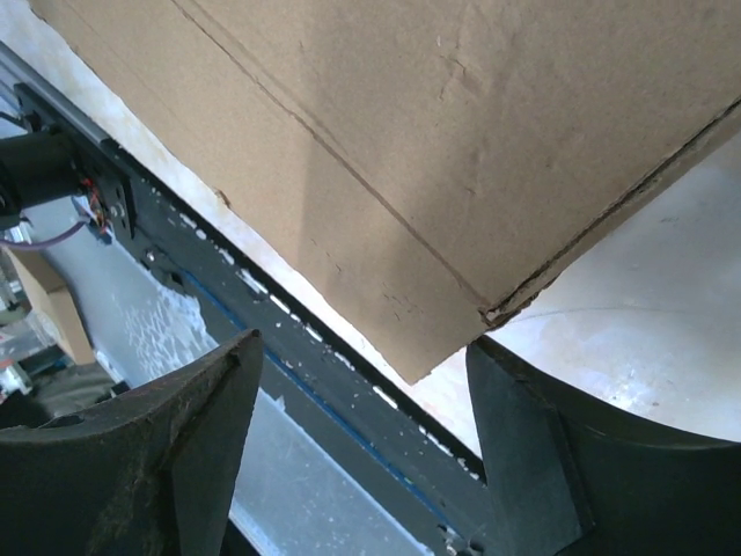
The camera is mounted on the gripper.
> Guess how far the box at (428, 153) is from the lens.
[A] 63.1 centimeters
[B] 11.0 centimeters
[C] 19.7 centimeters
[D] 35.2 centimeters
B
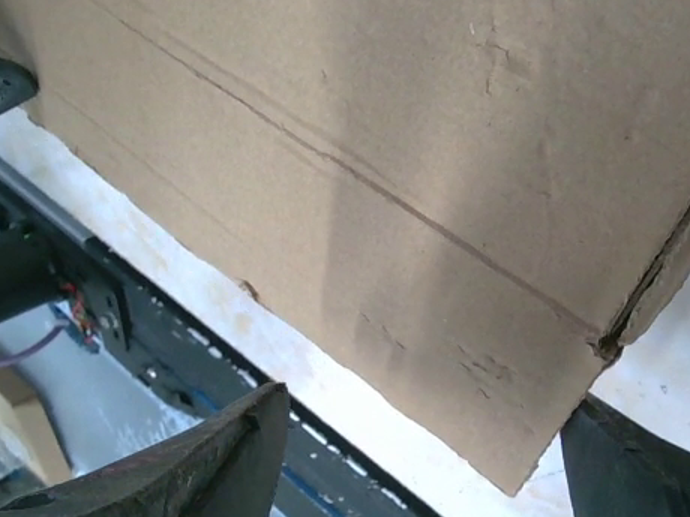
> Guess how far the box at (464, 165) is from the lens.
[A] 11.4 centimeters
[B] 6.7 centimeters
A
